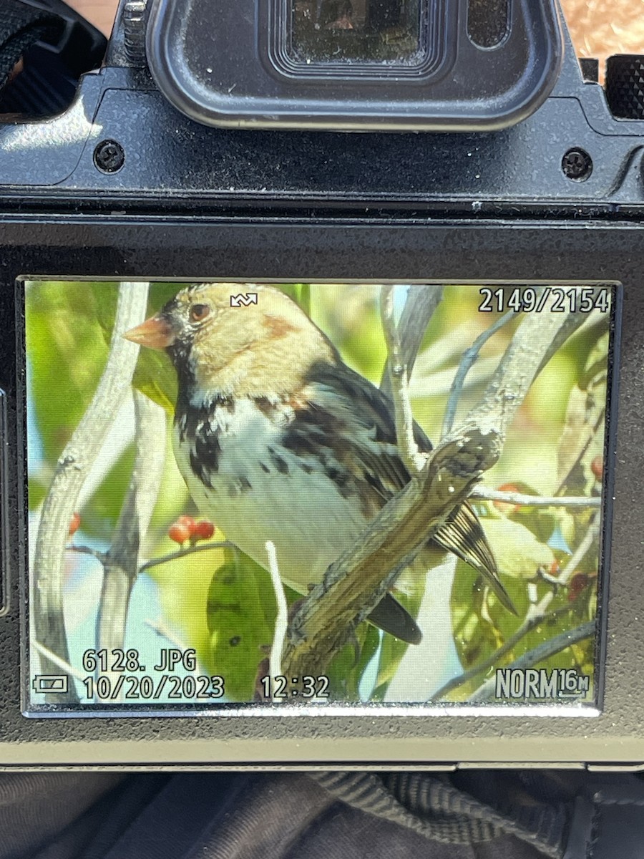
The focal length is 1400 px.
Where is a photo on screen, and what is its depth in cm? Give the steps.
Position in the image: (313, 494)
Edges: (30, 503), (605, 482)
Apparent span = √((605 - 30)² + (503 - 482)²) = 575 px
Actual span ≈ 6.1 cm
Depth = focal length · actual span / apparent span = 1400 · 6.1 / 575 = 14.9 cm
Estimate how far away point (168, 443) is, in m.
0.148
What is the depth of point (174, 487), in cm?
14.8
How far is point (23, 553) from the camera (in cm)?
14.8
